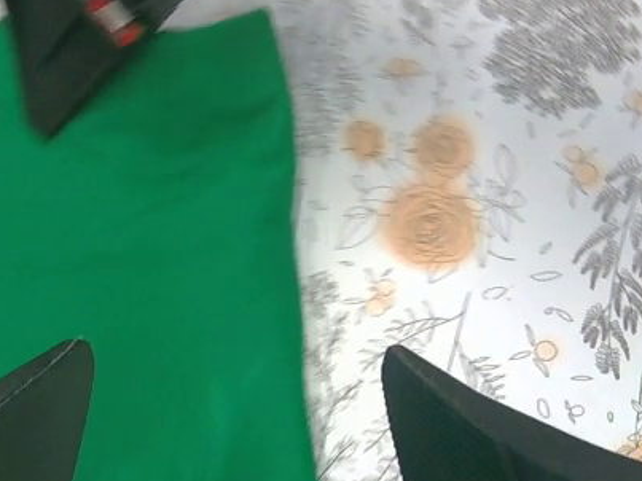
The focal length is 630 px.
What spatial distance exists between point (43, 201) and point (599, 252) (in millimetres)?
266

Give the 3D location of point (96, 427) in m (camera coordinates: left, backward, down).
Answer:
(0.099, -0.261, 0.082)

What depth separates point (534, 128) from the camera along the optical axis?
1.075ft

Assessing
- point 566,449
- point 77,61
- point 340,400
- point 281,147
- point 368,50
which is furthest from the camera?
point 368,50

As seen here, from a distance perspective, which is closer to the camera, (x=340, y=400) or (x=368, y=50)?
(x=340, y=400)

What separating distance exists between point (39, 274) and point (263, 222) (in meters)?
0.11

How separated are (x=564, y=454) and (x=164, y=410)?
0.21 metres

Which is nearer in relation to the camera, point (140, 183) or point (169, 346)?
point (169, 346)

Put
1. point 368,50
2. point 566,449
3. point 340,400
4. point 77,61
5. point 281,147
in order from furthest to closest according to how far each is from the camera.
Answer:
point 368,50
point 281,147
point 340,400
point 77,61
point 566,449

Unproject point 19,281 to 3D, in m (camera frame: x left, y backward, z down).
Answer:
(0.146, -0.287, 0.019)

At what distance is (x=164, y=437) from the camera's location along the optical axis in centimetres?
25.9

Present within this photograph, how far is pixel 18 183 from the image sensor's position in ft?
0.98

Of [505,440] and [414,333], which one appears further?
[414,333]

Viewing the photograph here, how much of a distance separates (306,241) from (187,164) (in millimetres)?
70

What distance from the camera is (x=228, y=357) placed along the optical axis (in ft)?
0.89

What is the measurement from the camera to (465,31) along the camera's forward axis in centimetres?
34.7

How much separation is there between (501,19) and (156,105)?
0.19m

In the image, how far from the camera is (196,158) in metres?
0.31

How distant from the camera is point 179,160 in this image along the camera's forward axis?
305mm

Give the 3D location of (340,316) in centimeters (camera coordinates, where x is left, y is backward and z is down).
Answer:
(-0.9, -29.8, 3.6)

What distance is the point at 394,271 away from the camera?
12.00 inches

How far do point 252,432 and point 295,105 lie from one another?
17.0 cm

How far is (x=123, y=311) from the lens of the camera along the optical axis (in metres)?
0.28
